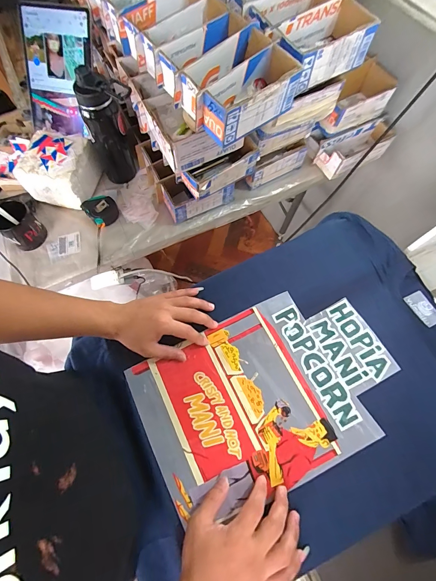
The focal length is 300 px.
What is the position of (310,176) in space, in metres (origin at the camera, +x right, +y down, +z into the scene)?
(0.232, -0.305, 0.788)

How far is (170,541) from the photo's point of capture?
432 mm

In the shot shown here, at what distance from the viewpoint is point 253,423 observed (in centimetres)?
47.6

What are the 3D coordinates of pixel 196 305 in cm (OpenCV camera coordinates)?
(-4.1, 2.0, 50.4)

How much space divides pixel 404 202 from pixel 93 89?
0.810 meters

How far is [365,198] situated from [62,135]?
0.886m

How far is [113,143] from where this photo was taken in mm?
629

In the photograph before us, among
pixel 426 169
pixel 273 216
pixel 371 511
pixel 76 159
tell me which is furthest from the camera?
pixel 273 216

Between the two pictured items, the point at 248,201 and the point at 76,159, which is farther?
the point at 248,201

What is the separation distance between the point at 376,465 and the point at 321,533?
0.117m

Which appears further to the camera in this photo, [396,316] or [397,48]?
[397,48]

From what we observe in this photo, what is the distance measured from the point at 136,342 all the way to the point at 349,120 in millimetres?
691

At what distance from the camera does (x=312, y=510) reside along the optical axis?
450mm

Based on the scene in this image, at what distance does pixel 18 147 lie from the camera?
70.6cm

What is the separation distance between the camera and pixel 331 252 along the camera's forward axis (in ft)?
1.892

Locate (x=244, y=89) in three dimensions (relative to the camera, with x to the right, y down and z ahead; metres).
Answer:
(0.043, -0.353, 0.501)

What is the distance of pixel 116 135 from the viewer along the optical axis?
2.138 ft

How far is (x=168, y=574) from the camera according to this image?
426 millimetres

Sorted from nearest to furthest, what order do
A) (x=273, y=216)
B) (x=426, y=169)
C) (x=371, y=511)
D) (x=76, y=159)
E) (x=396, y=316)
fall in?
(x=371, y=511) → (x=396, y=316) → (x=76, y=159) → (x=426, y=169) → (x=273, y=216)

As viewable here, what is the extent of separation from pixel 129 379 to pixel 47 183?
50.5 cm

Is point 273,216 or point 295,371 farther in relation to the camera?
point 273,216

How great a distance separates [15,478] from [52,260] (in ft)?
1.878

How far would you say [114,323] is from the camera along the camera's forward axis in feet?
1.470
